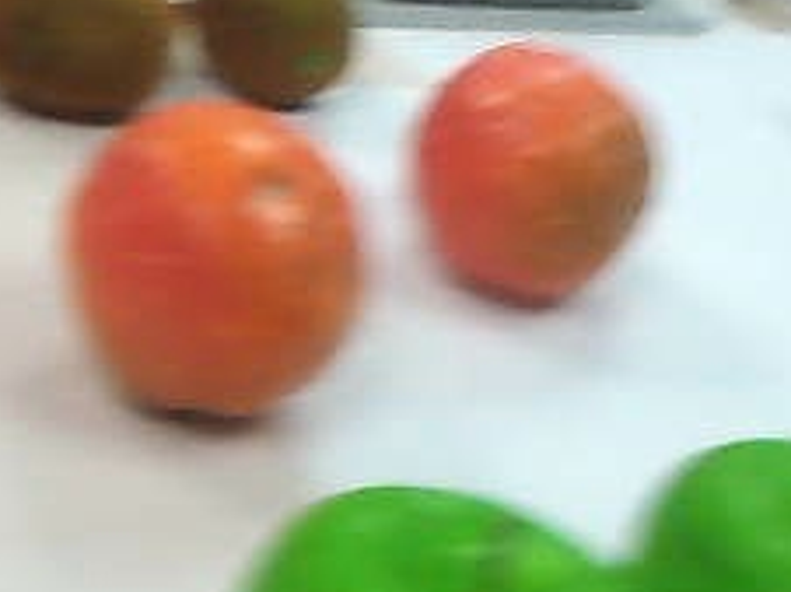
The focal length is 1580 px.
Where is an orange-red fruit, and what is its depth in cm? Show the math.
Location: (526, 148)
Endpoints: (442, 257), (615, 84)
Apparent size = sqrt((615 - 442)^2 + (257 - 84)^2) = 245 px
Actual size ≈ 7.1 cm
Distance = focal length * actual size / apparent size = 1580 * 7.1 / 245 = 45.8 cm
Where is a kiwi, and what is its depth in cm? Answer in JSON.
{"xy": [68, 33], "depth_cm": 51.2}
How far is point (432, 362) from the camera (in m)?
0.443
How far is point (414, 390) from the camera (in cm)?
42.9
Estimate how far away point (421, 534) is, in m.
0.275
